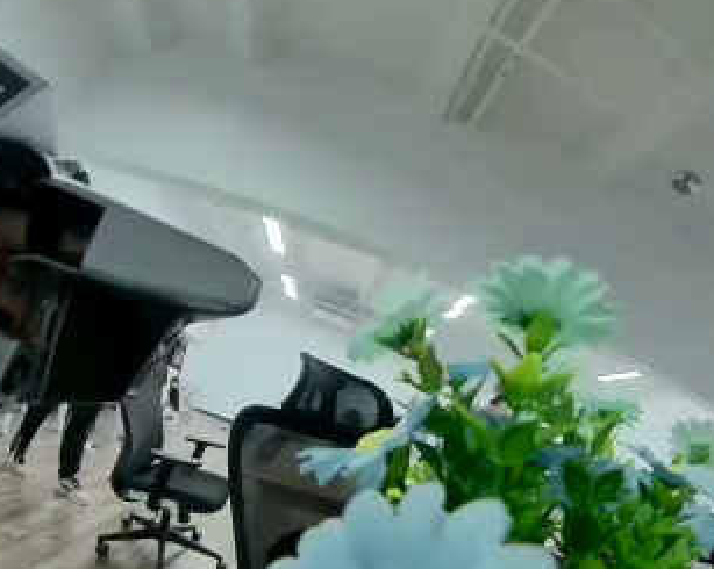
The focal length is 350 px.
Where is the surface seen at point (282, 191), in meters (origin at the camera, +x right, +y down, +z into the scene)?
(-0.512, -0.638, 2.539)

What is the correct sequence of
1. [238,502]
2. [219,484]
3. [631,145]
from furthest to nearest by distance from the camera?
[631,145] → [219,484] → [238,502]

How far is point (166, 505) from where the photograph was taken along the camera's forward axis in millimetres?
1427

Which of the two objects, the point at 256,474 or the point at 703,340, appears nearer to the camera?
the point at 256,474

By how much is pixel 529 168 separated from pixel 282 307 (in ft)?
17.776

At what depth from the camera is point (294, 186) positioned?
2551mm

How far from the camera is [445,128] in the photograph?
8.955ft

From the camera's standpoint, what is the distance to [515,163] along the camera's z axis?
2680 millimetres

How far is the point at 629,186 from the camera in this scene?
254.4cm

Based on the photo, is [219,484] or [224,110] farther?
[224,110]

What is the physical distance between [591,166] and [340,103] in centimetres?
207.9

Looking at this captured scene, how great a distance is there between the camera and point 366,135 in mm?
2684

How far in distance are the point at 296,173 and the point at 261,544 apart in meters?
2.368

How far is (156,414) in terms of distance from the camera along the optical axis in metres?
1.837

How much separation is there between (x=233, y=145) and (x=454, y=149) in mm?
1601

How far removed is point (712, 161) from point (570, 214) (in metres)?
1.233

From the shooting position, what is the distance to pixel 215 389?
22.067 ft

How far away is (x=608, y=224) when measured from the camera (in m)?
2.590

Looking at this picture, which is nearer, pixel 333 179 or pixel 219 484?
pixel 219 484

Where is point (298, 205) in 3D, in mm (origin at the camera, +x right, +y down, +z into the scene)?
(-396, -536, 2513)

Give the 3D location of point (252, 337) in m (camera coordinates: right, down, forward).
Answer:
(-2.055, 0.976, 6.975)

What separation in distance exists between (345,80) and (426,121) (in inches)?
28.50

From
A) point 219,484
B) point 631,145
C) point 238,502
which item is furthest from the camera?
point 631,145
